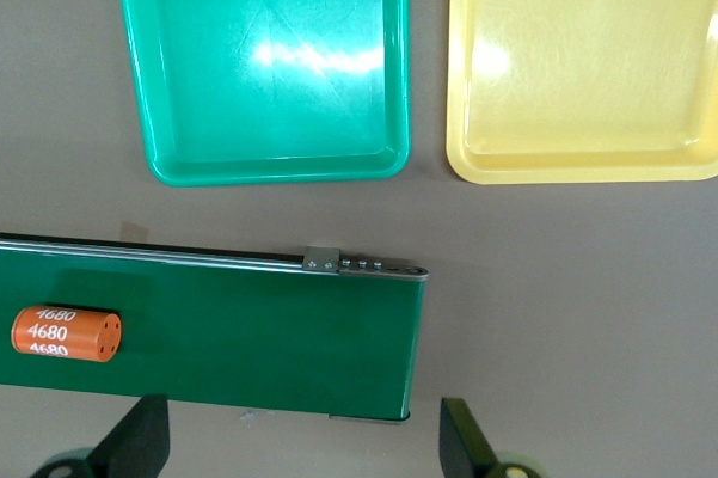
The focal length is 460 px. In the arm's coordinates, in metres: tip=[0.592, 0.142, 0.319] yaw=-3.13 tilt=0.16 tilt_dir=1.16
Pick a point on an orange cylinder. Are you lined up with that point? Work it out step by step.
Orange cylinder: at (53, 331)
Going straight down, the gripper lands at: (344, 219)
Error right in the image: about -0.265 m
Error up in the image: about -0.086 m
Image right, in the arm's axes = (cos(yaw), sin(yaw)) = (cos(-3.13), sin(-3.13)) = (-1.000, -0.012)
Image up, in the arm's axes = (-sin(yaw), cos(yaw)) = (0.012, -1.000)
Move = error right * image right + error up * image up = -0.265 * (-1.000, -0.012) + (-0.086) * (0.012, -1.000) = (0.264, 0.089) m
Target = tip + move = (0.592, 0.142) + (0.264, 0.089) = (0.856, 0.231) m
Distance to move = sqrt(0.264^2 + 0.089^2) = 0.279 m
Lined up (within 0.02 m)? 0.279 >= 0.02, so no
